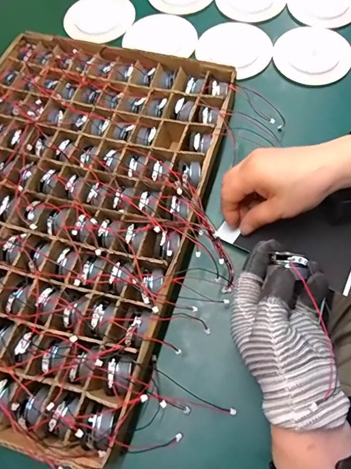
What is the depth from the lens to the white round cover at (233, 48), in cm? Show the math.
Edges: (195, 50), (272, 50)
Actual size parallel to the image plane ≈ 10.6 cm
Apparent size = 272 - 195 = 77 px
Focal length ≈ 370 px
Distance = focal length * actual size / apparent size = 370 * 10.6 / 77 = 50.9 cm
